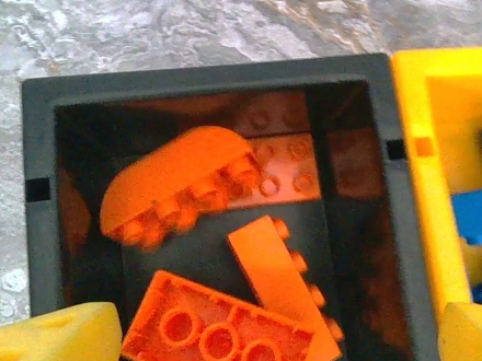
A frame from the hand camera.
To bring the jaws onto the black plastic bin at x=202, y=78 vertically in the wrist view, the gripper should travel 1.5 inches up.
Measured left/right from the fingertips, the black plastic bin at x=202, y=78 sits 1.0 inches left.
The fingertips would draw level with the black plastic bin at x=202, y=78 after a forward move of 2.7 inches.
